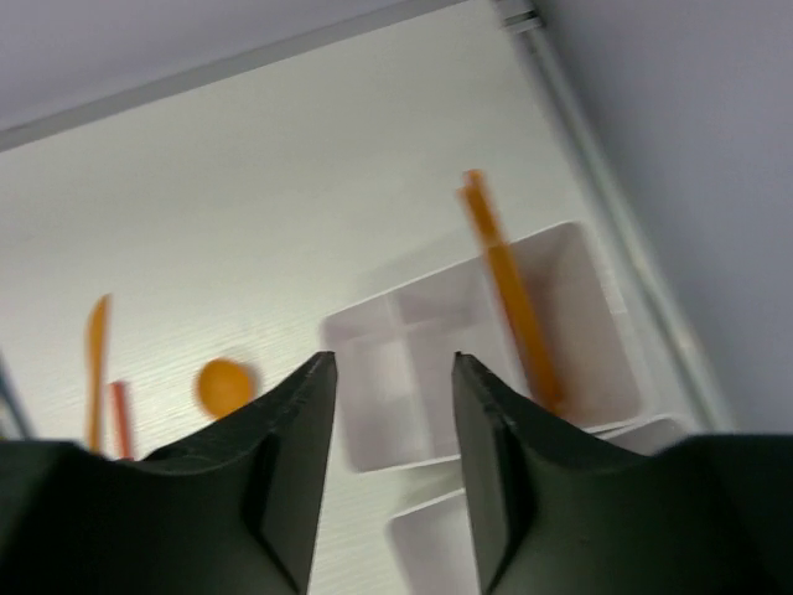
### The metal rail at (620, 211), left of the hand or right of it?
right

